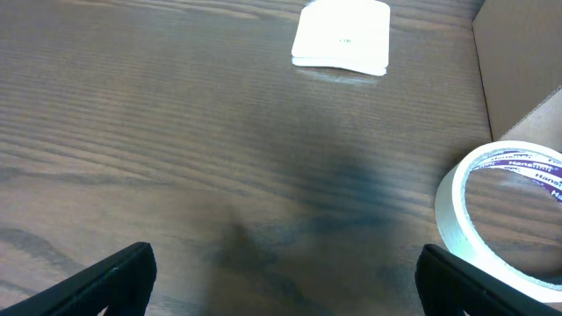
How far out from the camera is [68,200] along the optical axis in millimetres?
193

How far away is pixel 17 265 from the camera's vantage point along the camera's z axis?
17.4 centimetres

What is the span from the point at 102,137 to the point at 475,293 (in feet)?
0.793

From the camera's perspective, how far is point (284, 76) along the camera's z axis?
0.784ft

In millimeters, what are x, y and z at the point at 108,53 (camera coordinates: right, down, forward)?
(-161, -97, 260)

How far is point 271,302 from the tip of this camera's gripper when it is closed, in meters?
0.081

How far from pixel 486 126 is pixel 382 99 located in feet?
0.253

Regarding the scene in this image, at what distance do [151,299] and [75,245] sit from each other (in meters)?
0.063

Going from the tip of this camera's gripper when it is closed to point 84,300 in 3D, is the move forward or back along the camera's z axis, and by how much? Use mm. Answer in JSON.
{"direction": "back", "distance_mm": 30}

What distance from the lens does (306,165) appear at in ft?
0.655

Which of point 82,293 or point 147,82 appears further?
point 147,82

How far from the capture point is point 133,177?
0.654ft

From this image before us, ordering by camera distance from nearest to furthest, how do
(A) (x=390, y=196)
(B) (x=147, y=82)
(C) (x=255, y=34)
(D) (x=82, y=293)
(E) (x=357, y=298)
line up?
(D) (x=82, y=293) → (E) (x=357, y=298) → (A) (x=390, y=196) → (B) (x=147, y=82) → (C) (x=255, y=34)

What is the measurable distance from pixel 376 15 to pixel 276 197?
0.186m

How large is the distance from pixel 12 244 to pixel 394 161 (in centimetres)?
25.7

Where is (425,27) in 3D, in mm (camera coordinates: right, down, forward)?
(132, -121, 262)

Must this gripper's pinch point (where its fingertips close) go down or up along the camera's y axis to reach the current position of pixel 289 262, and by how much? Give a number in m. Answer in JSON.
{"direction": "down", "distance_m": 0.029}

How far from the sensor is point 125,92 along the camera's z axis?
0.778ft

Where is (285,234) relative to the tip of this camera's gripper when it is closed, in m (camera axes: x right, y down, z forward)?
(0.003, 0.014, 0.082)

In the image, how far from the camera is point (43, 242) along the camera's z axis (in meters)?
0.180

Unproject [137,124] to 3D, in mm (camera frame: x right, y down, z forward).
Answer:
(-114, -27, 221)

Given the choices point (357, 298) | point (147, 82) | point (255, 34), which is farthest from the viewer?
point (255, 34)

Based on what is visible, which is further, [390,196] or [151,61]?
[151,61]

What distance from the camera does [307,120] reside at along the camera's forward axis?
0.712 ft

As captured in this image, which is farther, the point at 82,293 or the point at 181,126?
the point at 181,126

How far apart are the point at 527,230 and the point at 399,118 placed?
0.345 ft

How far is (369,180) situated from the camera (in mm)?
193
